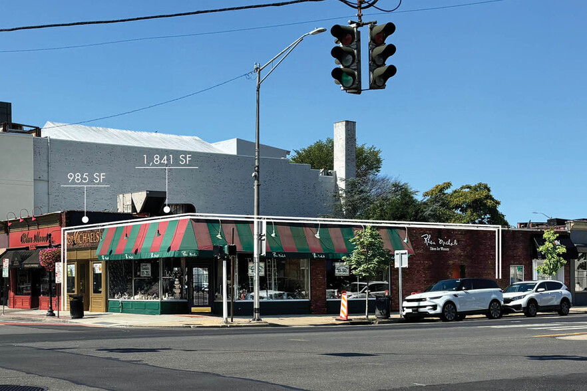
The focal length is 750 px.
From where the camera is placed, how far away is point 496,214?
75875 millimetres

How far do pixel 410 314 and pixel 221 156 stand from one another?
107ft

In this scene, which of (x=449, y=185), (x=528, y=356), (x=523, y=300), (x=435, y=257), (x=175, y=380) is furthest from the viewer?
(x=449, y=185)

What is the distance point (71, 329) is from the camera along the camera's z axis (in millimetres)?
25000

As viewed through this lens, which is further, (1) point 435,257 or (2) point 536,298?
(1) point 435,257

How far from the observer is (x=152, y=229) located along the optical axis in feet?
111

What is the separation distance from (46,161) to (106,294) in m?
19.1

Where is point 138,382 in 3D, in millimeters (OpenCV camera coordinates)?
(-2284, 2744, 11016)

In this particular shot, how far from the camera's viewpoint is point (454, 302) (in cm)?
2973

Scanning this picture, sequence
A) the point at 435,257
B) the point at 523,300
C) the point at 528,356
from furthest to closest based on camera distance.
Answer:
the point at 435,257, the point at 523,300, the point at 528,356

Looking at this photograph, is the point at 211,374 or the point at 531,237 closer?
the point at 211,374

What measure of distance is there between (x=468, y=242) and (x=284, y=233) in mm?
11575

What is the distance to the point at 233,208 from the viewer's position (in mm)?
60906

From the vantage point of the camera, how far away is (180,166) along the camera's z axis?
5819 cm

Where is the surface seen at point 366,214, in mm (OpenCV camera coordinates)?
(6271, 1632, 64500)

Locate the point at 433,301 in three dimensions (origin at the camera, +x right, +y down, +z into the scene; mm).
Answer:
(5505, 4171, 29453)

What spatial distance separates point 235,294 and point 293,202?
1248 inches

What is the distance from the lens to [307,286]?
35.2 metres

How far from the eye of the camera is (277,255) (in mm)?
33375

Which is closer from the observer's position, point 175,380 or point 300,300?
point 175,380

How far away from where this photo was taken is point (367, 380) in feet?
37.1

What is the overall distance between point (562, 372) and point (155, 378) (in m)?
6.55

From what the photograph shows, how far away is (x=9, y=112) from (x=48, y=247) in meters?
27.5
